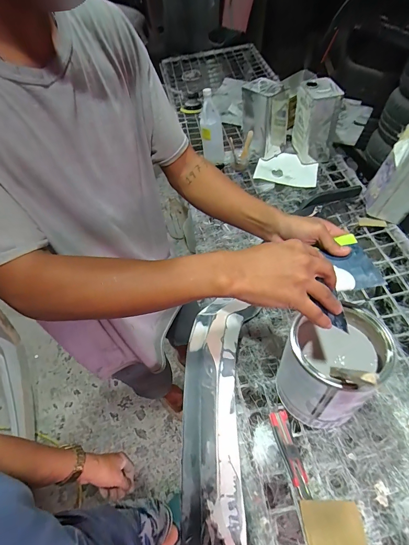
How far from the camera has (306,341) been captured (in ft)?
1.882

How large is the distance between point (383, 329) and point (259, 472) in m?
0.337

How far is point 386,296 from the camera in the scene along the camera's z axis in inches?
31.23

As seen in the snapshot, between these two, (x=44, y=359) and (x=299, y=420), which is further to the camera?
(x=44, y=359)

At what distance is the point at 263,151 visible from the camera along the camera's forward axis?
48.88 inches

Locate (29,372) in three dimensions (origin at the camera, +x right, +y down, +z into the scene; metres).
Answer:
(-0.881, 0.503, 1.518)

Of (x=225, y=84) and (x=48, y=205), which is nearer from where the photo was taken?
(x=48, y=205)

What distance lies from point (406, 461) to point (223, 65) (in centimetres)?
218.4

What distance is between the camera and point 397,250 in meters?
0.870

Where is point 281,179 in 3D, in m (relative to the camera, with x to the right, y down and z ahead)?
(0.289, -0.350, 1.140)

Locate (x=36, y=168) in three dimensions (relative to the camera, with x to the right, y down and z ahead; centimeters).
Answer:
(-21.9, -13.5, 39.4)

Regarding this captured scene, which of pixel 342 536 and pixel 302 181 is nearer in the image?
pixel 342 536

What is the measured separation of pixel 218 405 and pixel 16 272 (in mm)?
428

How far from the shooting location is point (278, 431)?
587mm

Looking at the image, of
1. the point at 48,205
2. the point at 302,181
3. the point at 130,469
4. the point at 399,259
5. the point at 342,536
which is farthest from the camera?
the point at 302,181

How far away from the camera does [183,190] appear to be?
615 mm

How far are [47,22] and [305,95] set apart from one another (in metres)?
0.945

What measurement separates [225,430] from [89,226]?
0.436m

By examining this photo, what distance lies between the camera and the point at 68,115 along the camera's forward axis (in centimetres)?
41.2

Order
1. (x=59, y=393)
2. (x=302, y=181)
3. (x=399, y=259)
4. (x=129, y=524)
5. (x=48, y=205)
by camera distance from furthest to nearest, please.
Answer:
1. (x=59, y=393)
2. (x=302, y=181)
3. (x=399, y=259)
4. (x=129, y=524)
5. (x=48, y=205)

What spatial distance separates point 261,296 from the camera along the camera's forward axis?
1.138ft

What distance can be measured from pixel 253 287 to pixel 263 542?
17.55 inches

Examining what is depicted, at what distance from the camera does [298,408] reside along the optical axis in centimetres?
58.4
